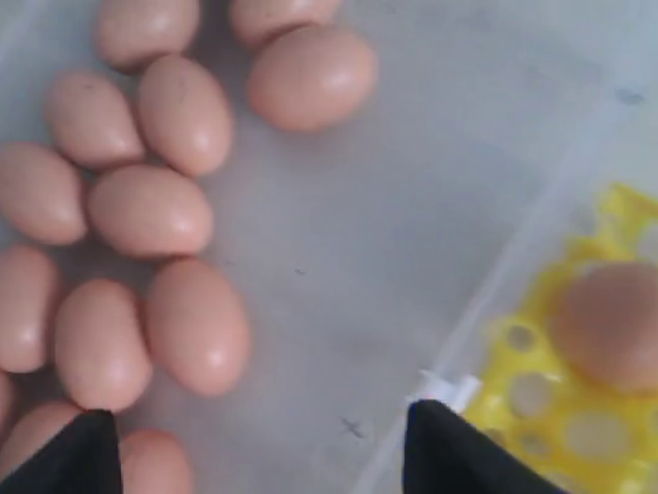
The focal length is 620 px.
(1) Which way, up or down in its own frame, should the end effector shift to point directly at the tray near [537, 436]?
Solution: Down
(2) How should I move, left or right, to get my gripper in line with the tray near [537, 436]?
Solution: Right
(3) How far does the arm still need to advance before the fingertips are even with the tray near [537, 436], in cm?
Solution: Approx. 8.3 cm
